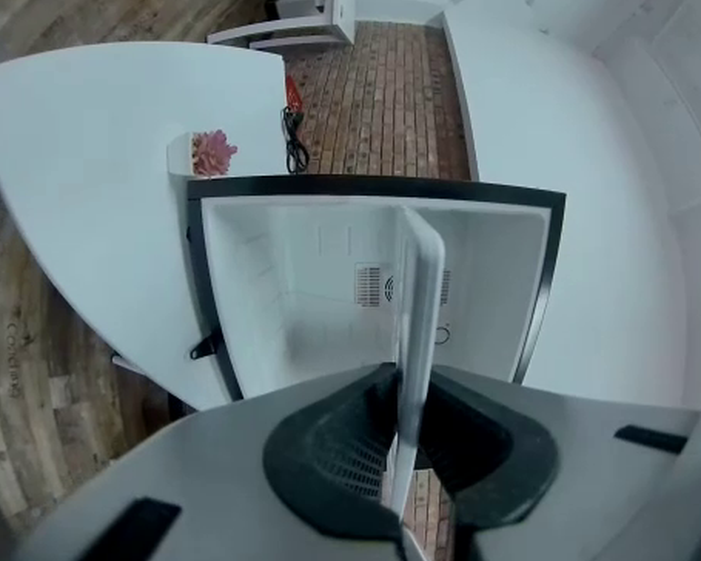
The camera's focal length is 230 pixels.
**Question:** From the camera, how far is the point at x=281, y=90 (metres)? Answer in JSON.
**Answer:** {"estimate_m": 0.459}

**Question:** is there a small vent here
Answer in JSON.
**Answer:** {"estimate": true}

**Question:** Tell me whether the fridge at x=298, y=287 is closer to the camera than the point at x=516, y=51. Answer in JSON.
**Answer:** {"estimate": true}

